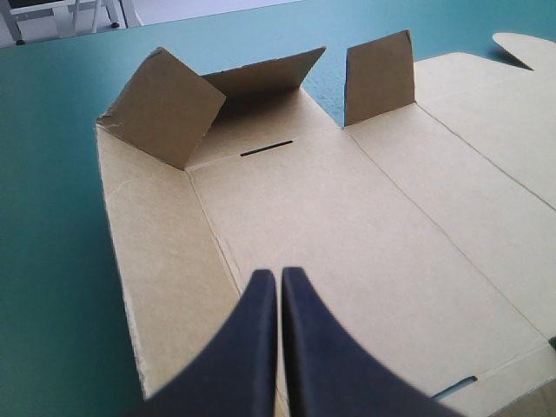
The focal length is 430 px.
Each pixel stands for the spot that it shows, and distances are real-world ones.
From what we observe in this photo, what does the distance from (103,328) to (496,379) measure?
265 millimetres

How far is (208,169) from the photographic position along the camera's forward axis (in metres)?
0.43

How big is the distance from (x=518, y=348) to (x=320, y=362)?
277 millimetres

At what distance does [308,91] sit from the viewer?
21.45 inches

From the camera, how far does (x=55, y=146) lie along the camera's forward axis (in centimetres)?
47.1

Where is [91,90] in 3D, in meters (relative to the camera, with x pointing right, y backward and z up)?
(-0.236, -0.557, 0.124)

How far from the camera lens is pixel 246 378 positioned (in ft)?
0.22

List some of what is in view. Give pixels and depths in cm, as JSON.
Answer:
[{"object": "box floor", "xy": [347, 226], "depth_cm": 37.3}]

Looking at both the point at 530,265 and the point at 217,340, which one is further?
the point at 530,265

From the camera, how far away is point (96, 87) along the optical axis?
0.56 metres

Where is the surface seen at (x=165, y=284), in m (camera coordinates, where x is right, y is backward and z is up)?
(-0.070, -0.274, -0.062)

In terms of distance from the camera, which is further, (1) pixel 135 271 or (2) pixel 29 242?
(2) pixel 29 242

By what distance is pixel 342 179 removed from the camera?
1.372 feet

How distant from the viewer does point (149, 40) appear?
0.67 m

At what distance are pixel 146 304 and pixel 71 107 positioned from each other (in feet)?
1.21

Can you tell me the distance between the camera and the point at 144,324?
23.5cm

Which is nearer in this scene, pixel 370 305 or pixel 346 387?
pixel 346 387
